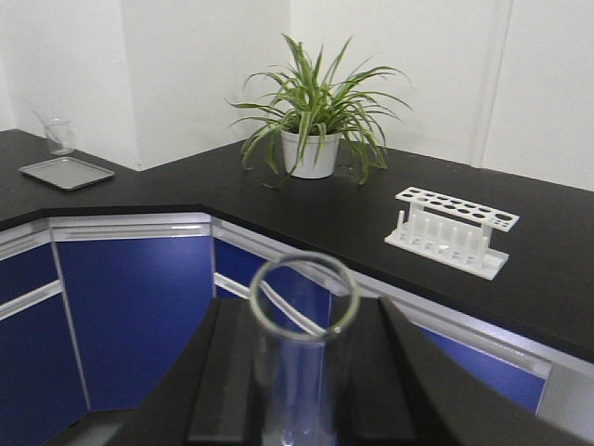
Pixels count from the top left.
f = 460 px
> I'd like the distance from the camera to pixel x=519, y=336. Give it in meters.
about 0.738 m
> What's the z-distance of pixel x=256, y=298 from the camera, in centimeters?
about 9.9 cm
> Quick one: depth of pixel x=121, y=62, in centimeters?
about 117.5 cm
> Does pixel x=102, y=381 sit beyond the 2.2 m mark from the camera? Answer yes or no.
no
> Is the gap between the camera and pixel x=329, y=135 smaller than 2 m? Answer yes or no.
yes
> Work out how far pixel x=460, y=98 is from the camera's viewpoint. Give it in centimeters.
about 137.2 cm
